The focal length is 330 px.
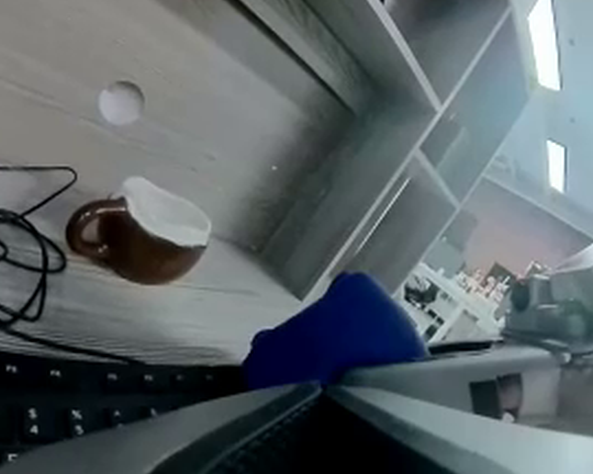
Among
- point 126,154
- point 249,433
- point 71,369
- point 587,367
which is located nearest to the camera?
point 249,433

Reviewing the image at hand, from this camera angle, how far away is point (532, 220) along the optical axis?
474.4cm

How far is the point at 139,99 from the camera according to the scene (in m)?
0.341

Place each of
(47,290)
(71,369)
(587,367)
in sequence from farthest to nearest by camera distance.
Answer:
(47,290) > (71,369) > (587,367)

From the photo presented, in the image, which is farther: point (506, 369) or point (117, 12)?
point (117, 12)

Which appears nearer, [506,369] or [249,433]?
[249,433]

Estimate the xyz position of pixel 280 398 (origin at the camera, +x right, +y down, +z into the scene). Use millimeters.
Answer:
(-6, 51, 100)

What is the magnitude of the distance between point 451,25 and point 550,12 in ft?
6.122

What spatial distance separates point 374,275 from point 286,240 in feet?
0.874

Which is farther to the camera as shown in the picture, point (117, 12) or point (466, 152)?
point (466, 152)

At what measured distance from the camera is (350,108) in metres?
0.495

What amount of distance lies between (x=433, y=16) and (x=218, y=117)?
1.302ft

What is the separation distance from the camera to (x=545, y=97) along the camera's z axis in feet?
9.097

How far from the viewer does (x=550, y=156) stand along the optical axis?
126.19 inches

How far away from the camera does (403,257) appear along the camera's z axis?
26.59 inches

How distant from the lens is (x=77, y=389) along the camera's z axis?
13.4 centimetres

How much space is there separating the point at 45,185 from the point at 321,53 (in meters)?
0.368

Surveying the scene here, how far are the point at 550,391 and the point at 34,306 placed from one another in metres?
0.287

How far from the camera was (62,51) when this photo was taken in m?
0.268

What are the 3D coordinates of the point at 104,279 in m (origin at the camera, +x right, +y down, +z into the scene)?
(-0.159, 0.036, 0.255)

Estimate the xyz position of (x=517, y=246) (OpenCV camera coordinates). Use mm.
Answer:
(3646, 183, 4821)

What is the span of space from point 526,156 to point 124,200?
5493 millimetres

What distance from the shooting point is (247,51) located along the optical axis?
37.2 centimetres
